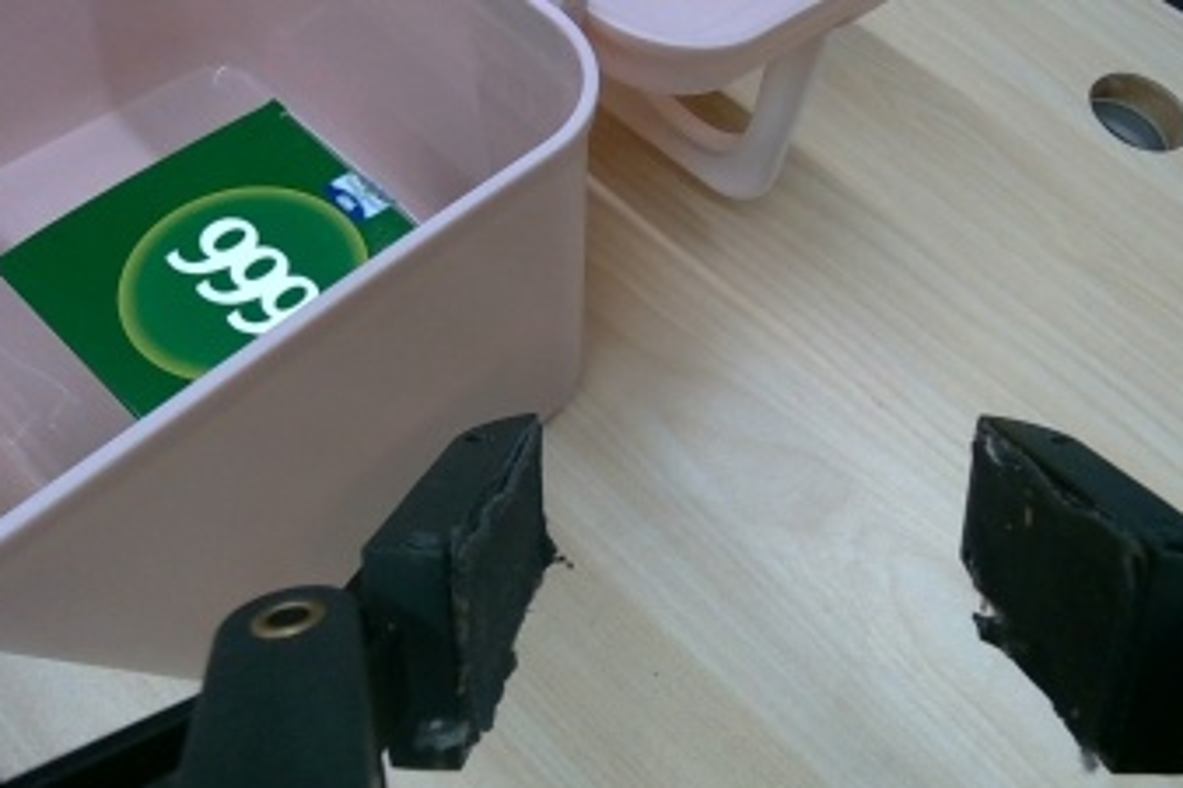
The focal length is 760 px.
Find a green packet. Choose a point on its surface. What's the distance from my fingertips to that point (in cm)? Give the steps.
Where the fingertips would meet: pixel (748, 464), depth ≈ 11.2 cm
Green packet: pixel (173, 271), depth ≈ 17.3 cm
Ahead = object depth - fingertip depth = 17.3 - 11.2 = 6.1 cm
Right of the fingertips ≈ -12.7 cm
Down from the fingertips ≈ -4.1 cm
Distance = √(ahead² + right² + down²) = √(6.1² + (-12.7)² + (-4.1)²) = 14.7 cm
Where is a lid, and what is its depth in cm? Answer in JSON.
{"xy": [677, 43], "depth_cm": 16.3}
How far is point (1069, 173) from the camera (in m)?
0.332
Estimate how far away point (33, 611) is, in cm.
11.7
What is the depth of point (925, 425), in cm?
27.1
